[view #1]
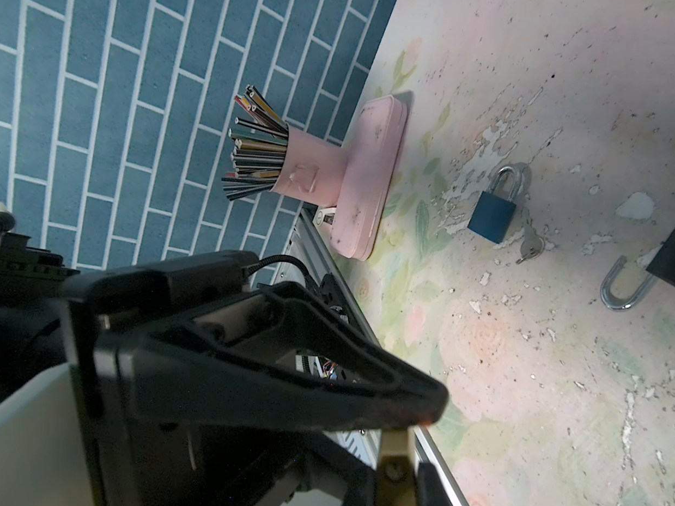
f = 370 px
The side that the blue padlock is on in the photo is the right.
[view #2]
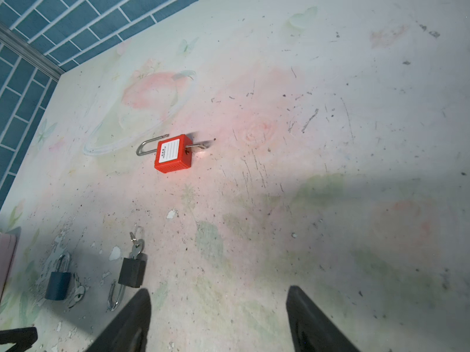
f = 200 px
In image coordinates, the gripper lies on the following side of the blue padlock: right.
